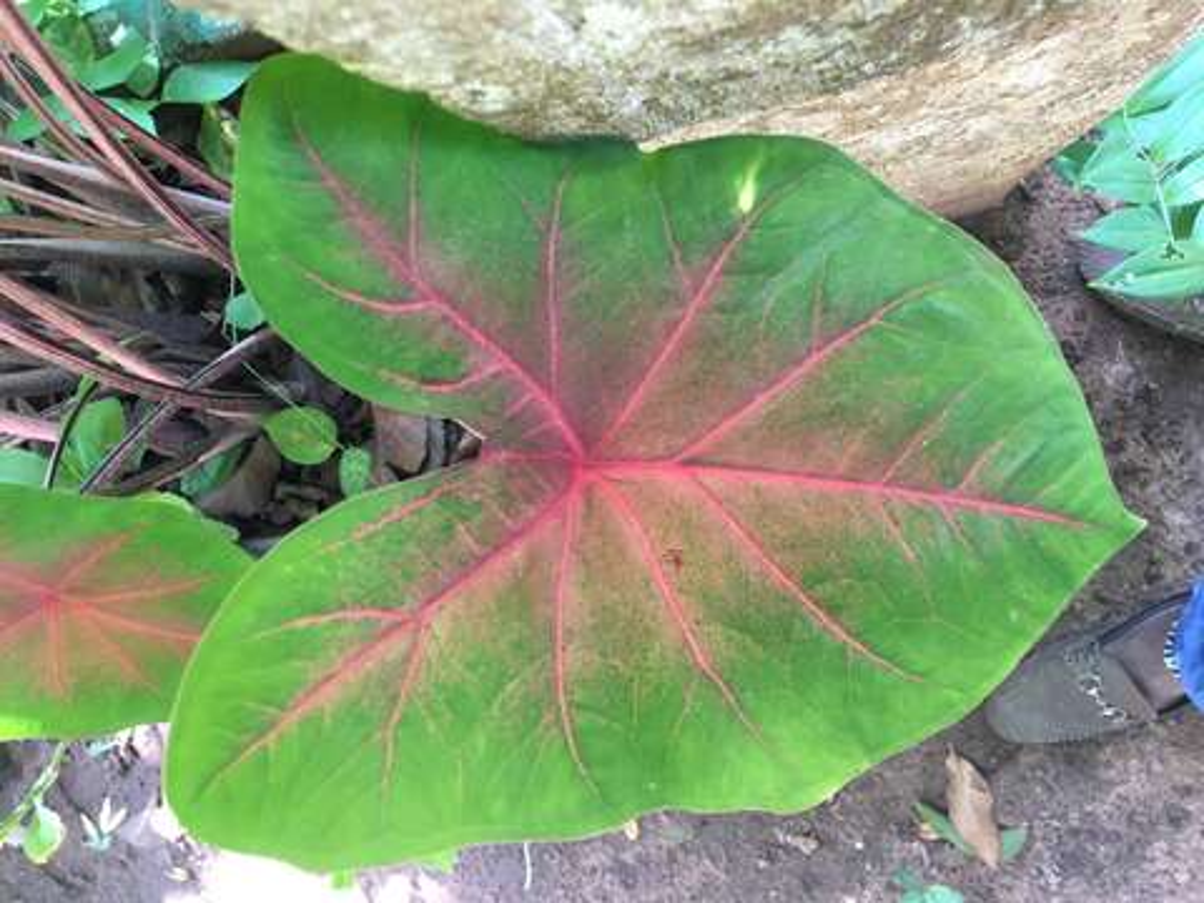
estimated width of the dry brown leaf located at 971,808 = 3 cm
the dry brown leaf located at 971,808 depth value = 109 cm
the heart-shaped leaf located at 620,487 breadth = 35 cm
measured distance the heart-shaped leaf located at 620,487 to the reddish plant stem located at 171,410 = 34 cm
